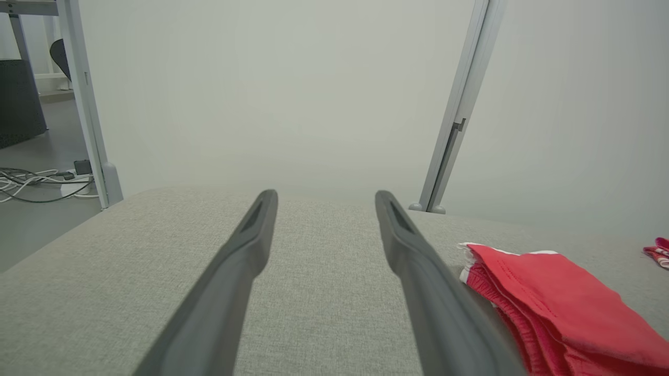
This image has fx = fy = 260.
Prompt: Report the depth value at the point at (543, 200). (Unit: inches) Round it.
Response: approximately 30 in

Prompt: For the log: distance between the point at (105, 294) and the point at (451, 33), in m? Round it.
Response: approximately 0.77 m

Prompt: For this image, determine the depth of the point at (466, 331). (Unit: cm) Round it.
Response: approximately 6 cm

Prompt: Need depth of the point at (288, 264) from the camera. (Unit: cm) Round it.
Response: approximately 30 cm

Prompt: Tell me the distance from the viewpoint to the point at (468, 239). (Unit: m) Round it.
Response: approximately 0.39 m

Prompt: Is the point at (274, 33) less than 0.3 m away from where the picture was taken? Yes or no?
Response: no

